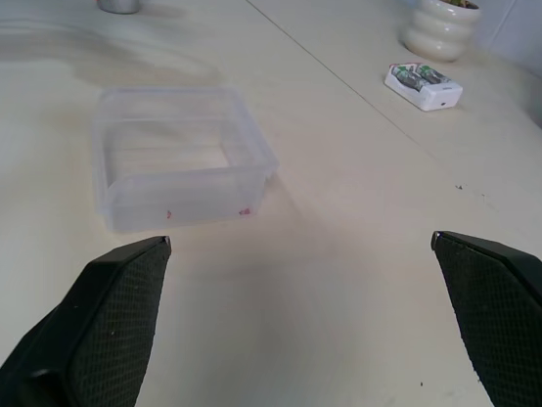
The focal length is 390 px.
camera-to-spot at (354, 109) distance:
0.448 metres
camera-to-spot at (260, 7) distance:
0.652 metres
camera-to-spot at (268, 9) distance:
0.651 metres
camera-to-spot at (81, 208) distance:
0.250 metres
camera-to-spot at (468, 239) distance:
0.090 metres
